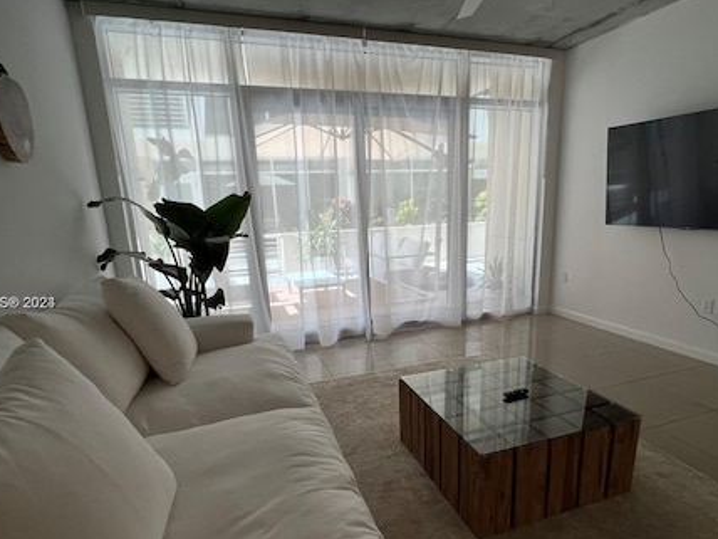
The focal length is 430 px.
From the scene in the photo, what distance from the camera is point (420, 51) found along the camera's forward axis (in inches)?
141

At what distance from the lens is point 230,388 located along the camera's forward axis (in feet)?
5.35

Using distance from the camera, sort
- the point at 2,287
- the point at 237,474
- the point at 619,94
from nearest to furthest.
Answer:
the point at 237,474 → the point at 2,287 → the point at 619,94

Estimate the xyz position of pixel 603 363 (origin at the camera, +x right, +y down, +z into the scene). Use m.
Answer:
(1.76, 0.68, 2.94)

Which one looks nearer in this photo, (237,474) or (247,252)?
(237,474)

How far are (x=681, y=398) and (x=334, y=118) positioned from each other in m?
3.00

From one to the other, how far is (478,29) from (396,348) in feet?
8.47

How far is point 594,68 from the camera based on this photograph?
12.1 ft

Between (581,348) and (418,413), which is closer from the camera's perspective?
(418,413)

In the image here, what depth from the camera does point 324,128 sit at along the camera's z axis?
3.42 meters

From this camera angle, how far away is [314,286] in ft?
11.6

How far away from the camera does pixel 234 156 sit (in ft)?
10.7

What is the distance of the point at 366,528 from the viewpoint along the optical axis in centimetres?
92

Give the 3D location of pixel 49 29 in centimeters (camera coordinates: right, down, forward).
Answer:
(-171, -131, 258)

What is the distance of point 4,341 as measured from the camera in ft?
4.21

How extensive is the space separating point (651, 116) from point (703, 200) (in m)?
0.83

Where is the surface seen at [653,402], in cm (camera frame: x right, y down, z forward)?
(170, 77, 234)

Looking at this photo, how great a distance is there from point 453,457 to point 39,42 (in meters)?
2.89

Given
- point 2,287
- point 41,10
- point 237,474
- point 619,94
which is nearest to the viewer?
point 237,474

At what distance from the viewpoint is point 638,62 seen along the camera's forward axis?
10.9 feet

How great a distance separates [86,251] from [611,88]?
13.3 ft

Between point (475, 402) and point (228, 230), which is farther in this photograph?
point (228, 230)

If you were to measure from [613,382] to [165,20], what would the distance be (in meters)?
3.77
